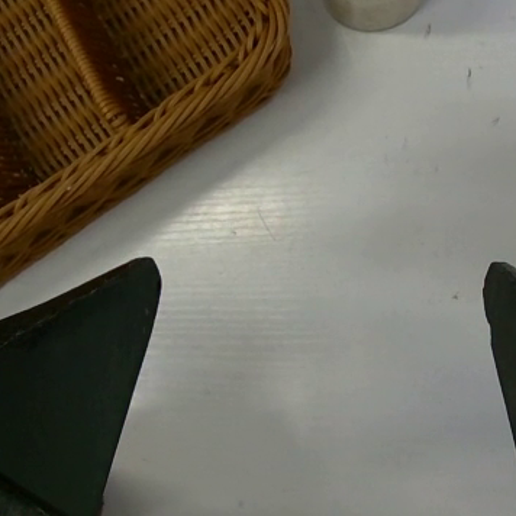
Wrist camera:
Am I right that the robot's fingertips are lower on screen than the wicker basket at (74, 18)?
yes
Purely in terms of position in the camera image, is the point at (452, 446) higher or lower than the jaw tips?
lower
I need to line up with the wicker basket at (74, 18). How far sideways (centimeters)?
left 13.6
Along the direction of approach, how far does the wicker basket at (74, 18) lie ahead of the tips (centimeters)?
18.4
